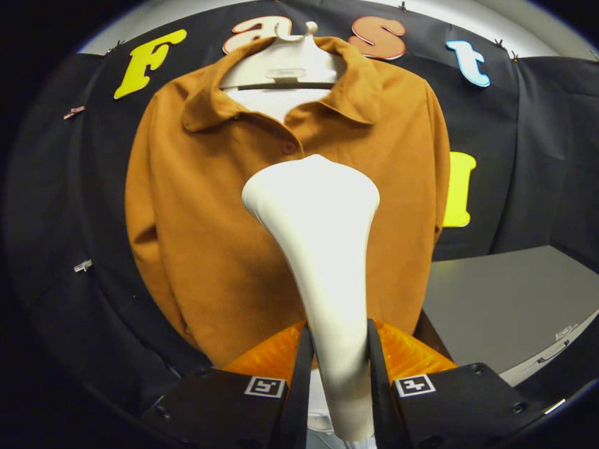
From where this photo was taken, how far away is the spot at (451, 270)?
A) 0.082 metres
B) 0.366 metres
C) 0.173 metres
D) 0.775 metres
B
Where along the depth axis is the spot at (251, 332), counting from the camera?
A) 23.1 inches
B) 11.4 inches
B
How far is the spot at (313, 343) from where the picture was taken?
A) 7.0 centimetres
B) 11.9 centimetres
B
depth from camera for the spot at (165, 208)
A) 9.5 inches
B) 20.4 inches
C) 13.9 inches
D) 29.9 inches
A
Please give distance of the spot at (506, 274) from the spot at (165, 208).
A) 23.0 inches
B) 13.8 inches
A
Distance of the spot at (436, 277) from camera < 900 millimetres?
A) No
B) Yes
B
